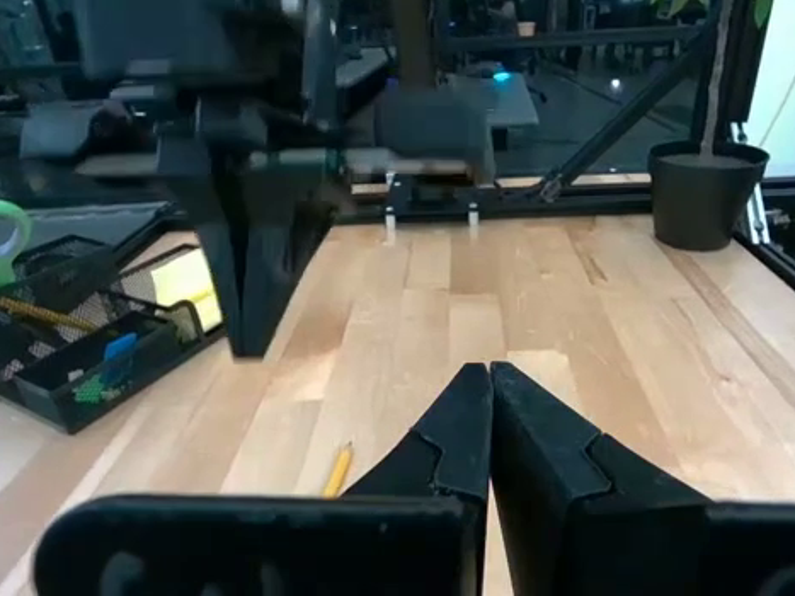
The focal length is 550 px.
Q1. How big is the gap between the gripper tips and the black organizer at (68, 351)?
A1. Roughly 43.6 centimeters.

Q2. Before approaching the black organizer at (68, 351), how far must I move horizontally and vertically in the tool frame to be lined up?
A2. Left by 29.6 centimeters, down by 13.3 centimeters.

